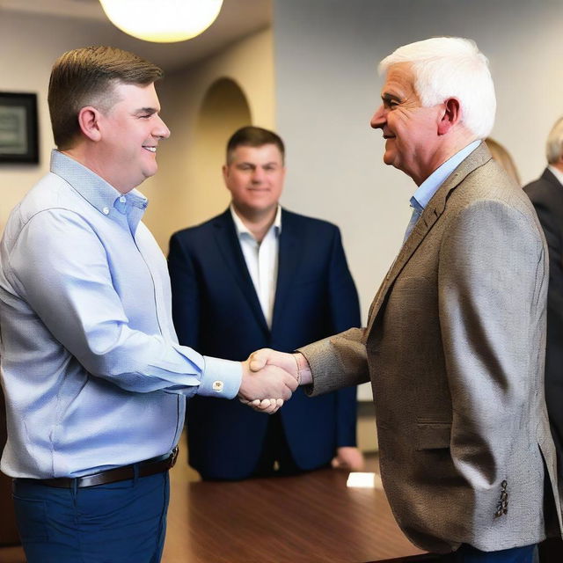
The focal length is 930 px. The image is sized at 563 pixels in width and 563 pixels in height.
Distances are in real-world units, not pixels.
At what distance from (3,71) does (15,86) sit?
0.11 meters

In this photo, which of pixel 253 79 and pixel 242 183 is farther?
pixel 253 79

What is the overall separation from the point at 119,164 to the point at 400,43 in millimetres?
3379

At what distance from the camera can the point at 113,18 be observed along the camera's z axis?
337 cm

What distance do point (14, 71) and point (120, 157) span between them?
3984 millimetres

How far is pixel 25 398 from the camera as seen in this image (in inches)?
72.5

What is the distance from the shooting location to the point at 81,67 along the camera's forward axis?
1914 millimetres

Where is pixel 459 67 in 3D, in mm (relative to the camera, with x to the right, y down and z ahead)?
(380, -457, 1984)

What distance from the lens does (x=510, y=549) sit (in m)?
1.84

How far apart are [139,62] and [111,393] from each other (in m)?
0.70

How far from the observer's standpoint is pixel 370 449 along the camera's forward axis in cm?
529

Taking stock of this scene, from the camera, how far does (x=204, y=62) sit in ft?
19.9

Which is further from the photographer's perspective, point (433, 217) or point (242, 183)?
point (242, 183)

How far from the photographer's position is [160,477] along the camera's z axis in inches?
79.4

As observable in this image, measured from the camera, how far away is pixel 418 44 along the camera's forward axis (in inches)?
80.4

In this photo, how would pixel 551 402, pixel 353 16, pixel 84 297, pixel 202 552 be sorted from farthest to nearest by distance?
pixel 353 16 > pixel 551 402 > pixel 202 552 > pixel 84 297

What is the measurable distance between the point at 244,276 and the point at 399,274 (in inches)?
65.4

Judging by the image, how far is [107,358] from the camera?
5.90 feet

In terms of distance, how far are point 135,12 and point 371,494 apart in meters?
1.88

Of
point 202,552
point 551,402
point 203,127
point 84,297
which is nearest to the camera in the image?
point 84,297

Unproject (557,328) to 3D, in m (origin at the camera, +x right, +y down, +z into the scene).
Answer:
(0.95, 0.16, 3.20)

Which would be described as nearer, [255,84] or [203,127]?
[255,84]

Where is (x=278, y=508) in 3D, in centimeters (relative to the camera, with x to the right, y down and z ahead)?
(-1, 74, 306)
